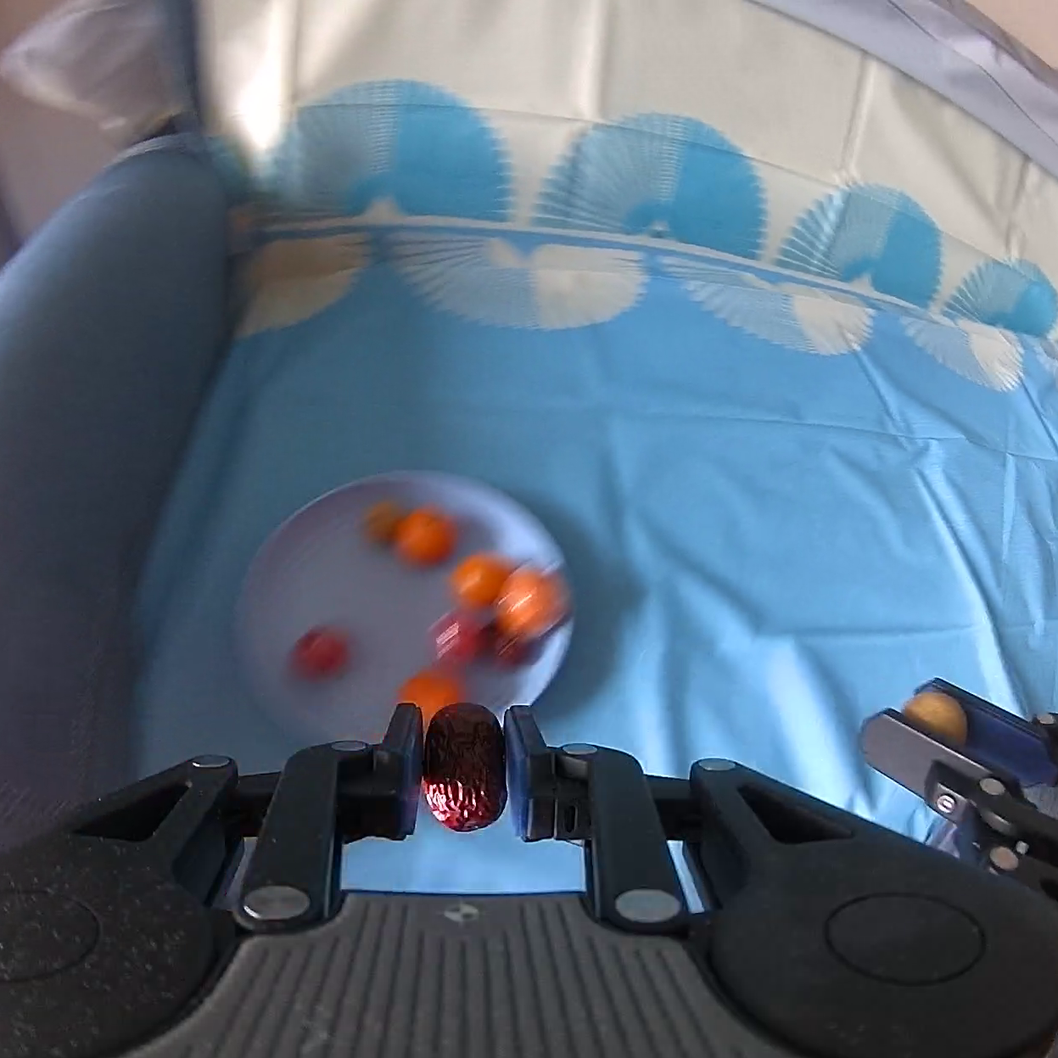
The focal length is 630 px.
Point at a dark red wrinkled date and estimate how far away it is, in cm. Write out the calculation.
Position in the image: (463, 744)
Edges: (464, 703), (464, 831)
Size in pixels = 831 - 703 = 128 px
Real size ~ 2.8 cm
Depth = focal length * real size / size in pixels = 630 * 2.8 / 128 = 13.8 cm
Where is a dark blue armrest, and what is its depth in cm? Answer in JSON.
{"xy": [39, 445], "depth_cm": 30.3}
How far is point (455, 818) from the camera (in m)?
0.128
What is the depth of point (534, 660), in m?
0.360
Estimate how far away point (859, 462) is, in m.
0.479
